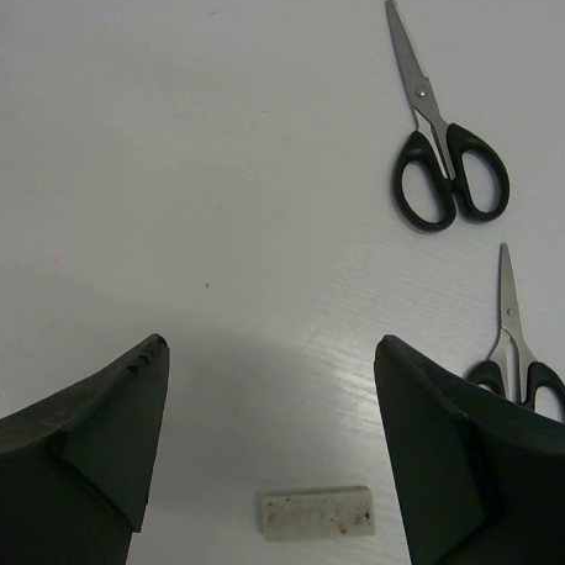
Which one is closer up, the scissors or the white eraser?

white eraser

Could you tell me how long the white eraser is in the real world? Measure in cm. Just the number.

5.5

